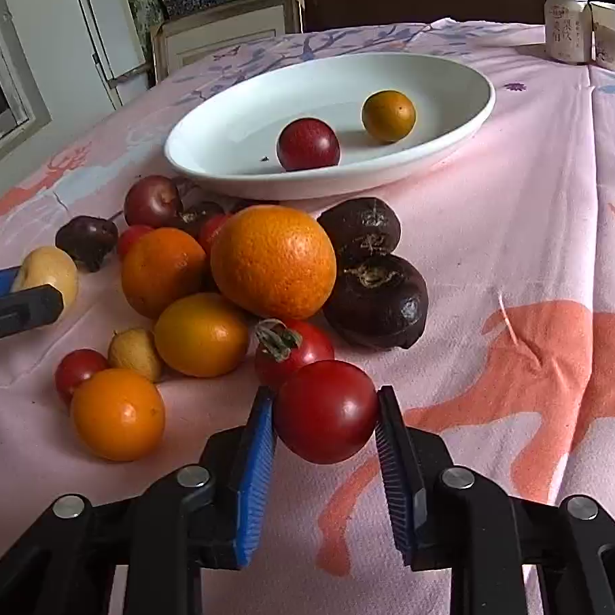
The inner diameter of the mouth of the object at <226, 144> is 24.8 cm.
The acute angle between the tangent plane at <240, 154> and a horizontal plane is 2°.
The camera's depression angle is 45°.
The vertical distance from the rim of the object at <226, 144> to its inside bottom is 3.0 cm.
